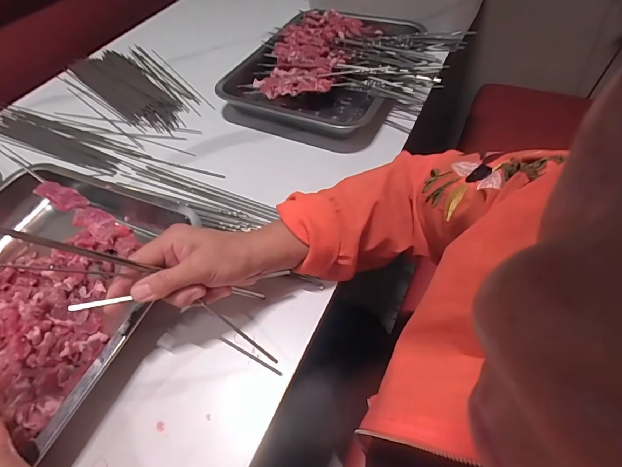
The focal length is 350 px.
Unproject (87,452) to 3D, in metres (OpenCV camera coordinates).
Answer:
(-0.189, 0.185, 0.283)

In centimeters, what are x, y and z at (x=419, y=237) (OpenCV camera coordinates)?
(11.0, 0.4, 37.1)

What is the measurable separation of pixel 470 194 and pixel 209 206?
30.3 centimetres

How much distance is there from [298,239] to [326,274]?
5.6 centimetres

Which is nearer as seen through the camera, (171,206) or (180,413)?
(180,413)

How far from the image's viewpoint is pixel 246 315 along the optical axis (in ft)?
1.187

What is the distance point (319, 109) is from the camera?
57.6 centimetres

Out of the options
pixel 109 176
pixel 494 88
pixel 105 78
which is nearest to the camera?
pixel 109 176

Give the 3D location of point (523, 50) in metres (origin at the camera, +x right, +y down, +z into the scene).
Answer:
(0.561, -0.485, 0.987)

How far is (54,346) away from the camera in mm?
313

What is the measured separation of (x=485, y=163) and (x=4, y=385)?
470 mm

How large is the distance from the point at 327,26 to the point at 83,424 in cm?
66.0

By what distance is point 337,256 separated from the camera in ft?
1.147

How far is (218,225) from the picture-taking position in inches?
16.88

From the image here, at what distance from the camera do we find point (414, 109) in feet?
1.874

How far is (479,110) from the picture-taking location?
1166 mm

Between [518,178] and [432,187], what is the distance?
9.0 centimetres

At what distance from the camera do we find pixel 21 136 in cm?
55.8

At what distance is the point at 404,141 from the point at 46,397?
0.527m

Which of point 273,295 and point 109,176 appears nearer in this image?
point 273,295

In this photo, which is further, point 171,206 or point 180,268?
point 171,206

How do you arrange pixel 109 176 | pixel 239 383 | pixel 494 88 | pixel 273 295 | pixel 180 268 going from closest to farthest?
pixel 180 268
pixel 239 383
pixel 273 295
pixel 109 176
pixel 494 88

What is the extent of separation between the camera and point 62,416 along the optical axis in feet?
0.850
